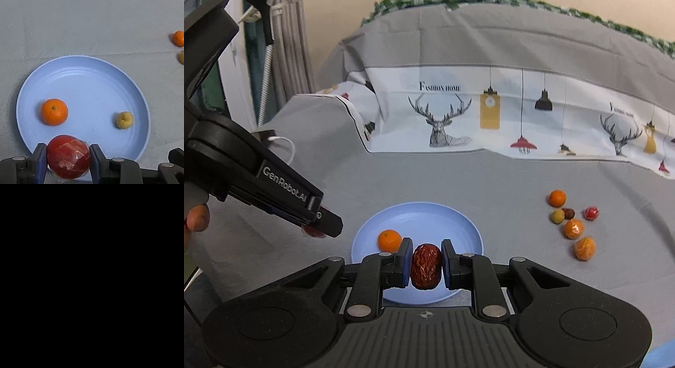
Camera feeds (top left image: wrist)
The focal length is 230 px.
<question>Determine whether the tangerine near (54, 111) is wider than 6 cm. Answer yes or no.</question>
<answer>No</answer>
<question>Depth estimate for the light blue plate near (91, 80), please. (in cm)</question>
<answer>Somewhere near 36 cm.</answer>
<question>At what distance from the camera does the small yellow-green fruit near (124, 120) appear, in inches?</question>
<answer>13 in from the camera.</answer>
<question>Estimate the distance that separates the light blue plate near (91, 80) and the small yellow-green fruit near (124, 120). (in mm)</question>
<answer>That's roughly 85 mm.</answer>
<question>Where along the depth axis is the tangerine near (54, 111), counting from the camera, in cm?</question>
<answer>Depth: 30 cm.</answer>
